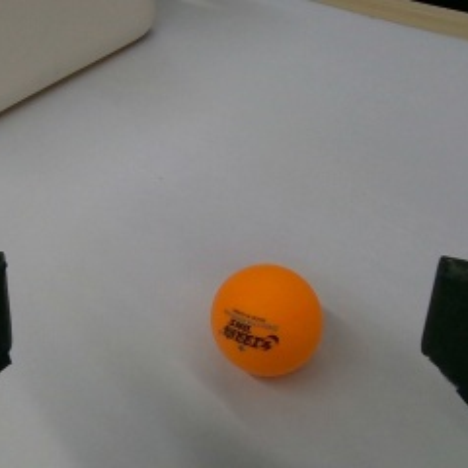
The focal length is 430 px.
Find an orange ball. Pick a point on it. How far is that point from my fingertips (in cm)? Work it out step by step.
Where the fingertips would meet: pixel (206, 258), depth ≈ 11.2 cm
Orange ball: pixel (266, 312), depth ≈ 14.0 cm
Ahead = object depth − fingertip depth = 14.0 − 11.2 = 2.8 cm
Right of the fingertips ≈ 2.2 cm
Down from the fingertips ≈ 2.0 cm
Distance = √(ahead² + right² + down²) = √(2.8² + 2.2² + 2.0²) = 4.1 cm
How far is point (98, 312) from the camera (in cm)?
18.6
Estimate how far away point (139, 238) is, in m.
0.211
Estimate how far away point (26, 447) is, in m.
0.153
